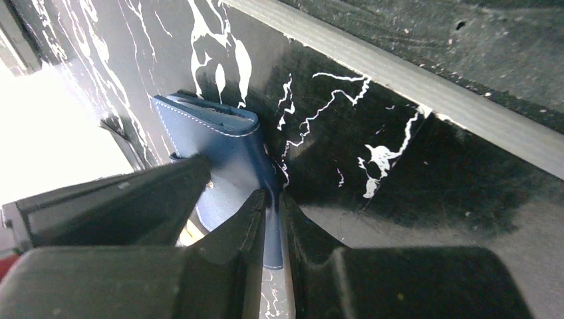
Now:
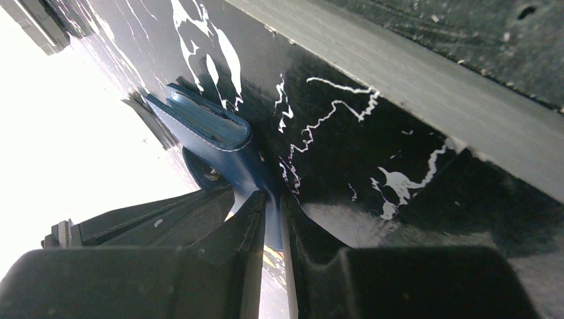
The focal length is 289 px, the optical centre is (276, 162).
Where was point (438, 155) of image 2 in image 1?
[412, 122]
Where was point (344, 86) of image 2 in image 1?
[344, 76]
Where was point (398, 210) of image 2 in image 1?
[379, 184]
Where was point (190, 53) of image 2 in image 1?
[200, 65]
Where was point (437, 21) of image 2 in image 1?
[408, 32]
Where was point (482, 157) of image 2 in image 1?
[442, 117]
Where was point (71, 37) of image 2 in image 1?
[44, 63]
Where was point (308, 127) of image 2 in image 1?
[307, 120]
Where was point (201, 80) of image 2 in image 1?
[205, 90]
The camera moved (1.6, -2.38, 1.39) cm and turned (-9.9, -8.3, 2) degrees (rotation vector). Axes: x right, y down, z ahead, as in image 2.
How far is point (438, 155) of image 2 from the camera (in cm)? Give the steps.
In image 1: (412, 122)
Lens distortion: small
Without the rotation = (412, 122) rotated by (9.9, 8.3, -2) degrees = (472, 57)
Disparity in y = 57 − 155 = -98 px
Pixels from centre = 57 − 162 = -105 px
Depth = (focal length × move down − pixels from centre × move ahead) ÷ disparity = (289 × (-2.38) − (-105) × 1.39) ÷ (-98) = (-687.82 − (-145.95)) ÷ (-98) = -541.87 ÷ (-98) = 5.5 cm
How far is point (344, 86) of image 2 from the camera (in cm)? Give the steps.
In image 1: (344, 76)
Lens distortion: small
Without the rotation = (344, 76) rotated by (9.9, 8.3, -2) degrees = (393, 9)
Disparity in y = 9 − 86 = -77 px
Pixels from centre = 9 − 162 = -153 px
Depth = (focal length × move down − pixels from centre × move ahead) ÷ disparity = (289 × (-2.38) − (-153) × 1.39) ÷ (-77) = (-687.82 − (-212.67)) ÷ (-77) = -475.15 ÷ (-77) = 6.2 cm
